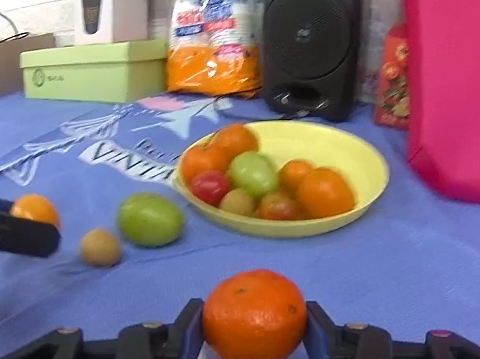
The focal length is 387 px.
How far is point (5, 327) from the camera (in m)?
0.181
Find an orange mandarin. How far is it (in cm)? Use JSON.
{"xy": [254, 318], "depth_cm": 11.5}
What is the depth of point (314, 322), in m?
0.113
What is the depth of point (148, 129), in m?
0.428
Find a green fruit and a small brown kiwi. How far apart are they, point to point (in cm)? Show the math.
Green fruit: pixel (150, 220), depth ≈ 24.9 cm
Small brown kiwi: pixel (100, 248), depth ≈ 23.2 cm
Gap in the image plane ≈ 3.4 cm
Depth gap = 24.9 − 23.2 = 1.7 cm
Distance = √(gap in the image plane² + depth gap²) = √(3.4² + 1.7²) = 3.8 cm
